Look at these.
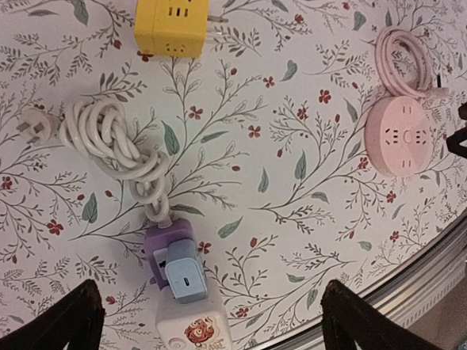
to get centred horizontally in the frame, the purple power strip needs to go right.
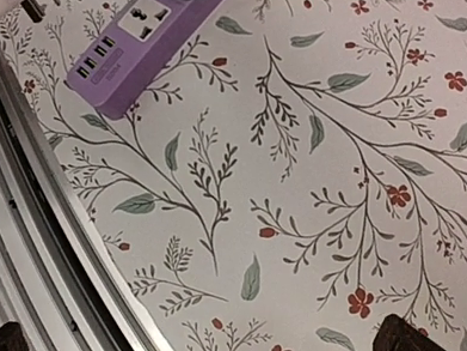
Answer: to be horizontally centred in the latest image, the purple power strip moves right.
